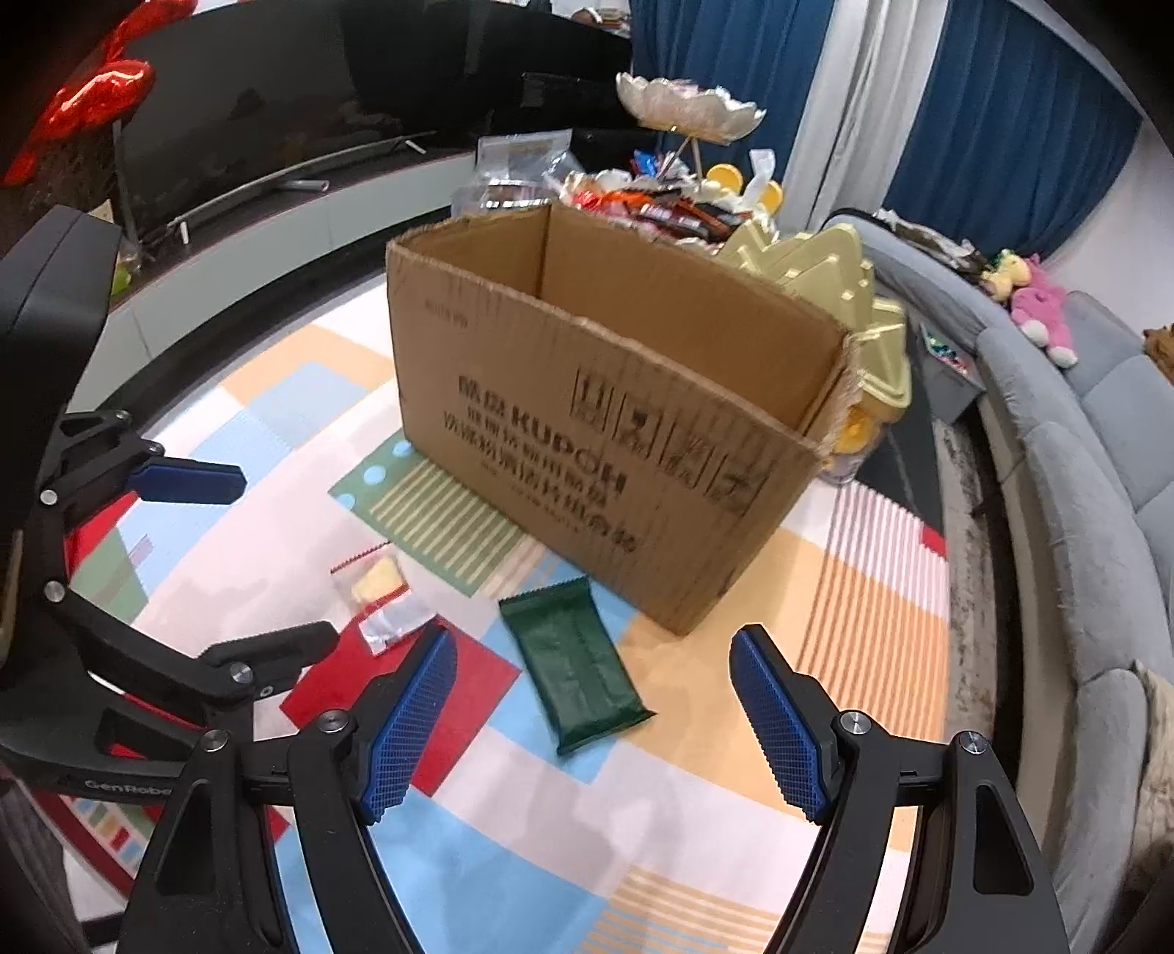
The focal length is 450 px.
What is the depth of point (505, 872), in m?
0.16
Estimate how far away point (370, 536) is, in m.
0.26
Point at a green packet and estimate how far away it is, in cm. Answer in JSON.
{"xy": [588, 697], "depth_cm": 21.2}
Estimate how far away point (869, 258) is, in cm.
128.6
